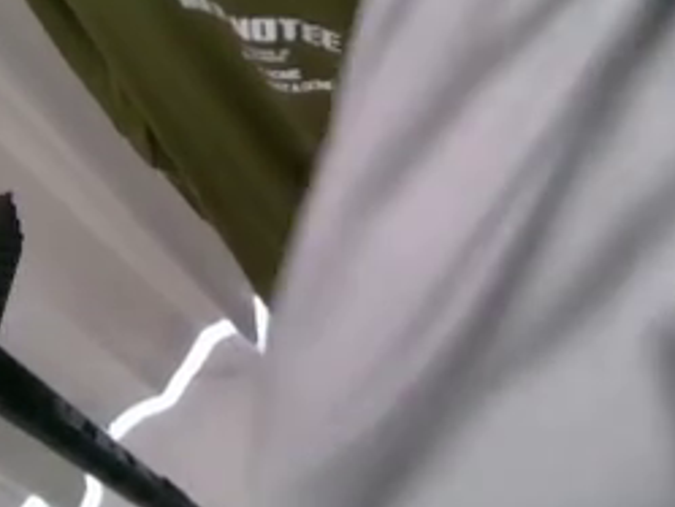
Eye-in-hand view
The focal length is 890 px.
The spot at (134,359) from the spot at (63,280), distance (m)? Approx. 0.21 metres.
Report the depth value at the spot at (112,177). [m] Approx. 1.28 metres.
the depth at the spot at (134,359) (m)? Approx. 1.46 metres.
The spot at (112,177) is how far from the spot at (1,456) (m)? Approx. 0.48 metres.
